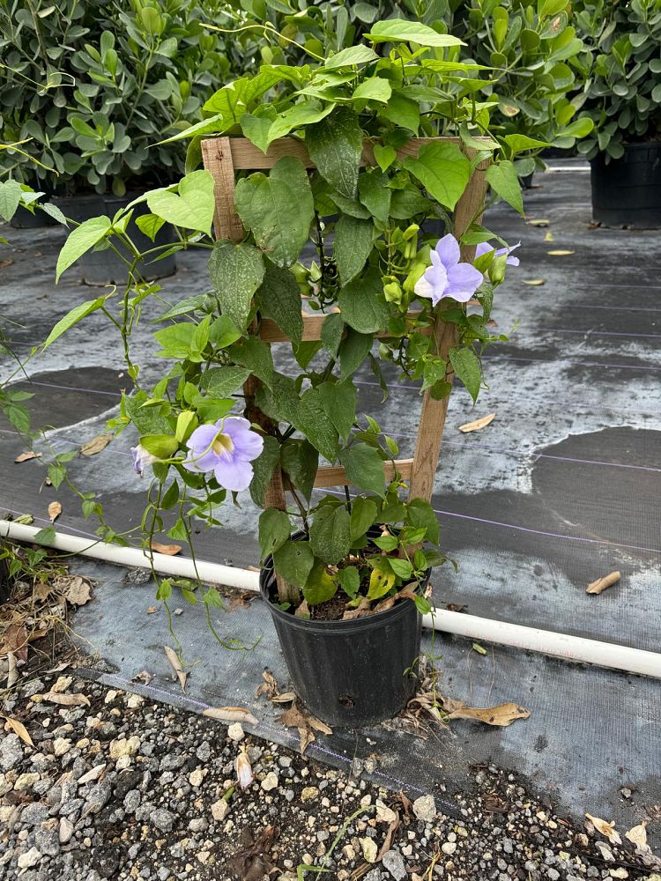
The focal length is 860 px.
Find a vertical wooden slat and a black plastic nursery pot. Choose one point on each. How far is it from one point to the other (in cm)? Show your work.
Vertical wooden slat: at (233, 233), depth ~ 123.7 cm
Black plastic nursery pot: at (349, 659), depth ~ 157.9 cm
Gap in the image plane ~ 72.0 cm
Depth gap = 157.9 - 123.7 = 34.2 cm
Straight-line distance = sqrt(gap in the image plane**2 + depth gap**2) = sqrt(72.0**2 + 34.2**2) = 79.7 cm
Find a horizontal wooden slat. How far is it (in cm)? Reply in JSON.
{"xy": [298, 148], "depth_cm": 119.6}
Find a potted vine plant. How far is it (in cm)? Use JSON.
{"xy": [346, 327], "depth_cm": 133.4}
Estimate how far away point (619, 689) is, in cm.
168.6
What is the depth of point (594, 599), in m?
1.91
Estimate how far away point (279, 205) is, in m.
1.16
